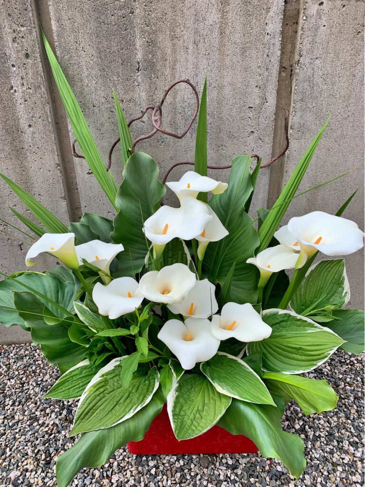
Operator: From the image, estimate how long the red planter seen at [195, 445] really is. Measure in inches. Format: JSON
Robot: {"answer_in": 9.9}
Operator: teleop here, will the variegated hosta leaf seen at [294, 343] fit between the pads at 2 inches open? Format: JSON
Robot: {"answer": false}
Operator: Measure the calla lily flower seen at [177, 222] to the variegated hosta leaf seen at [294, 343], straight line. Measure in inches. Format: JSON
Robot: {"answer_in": 11.7}
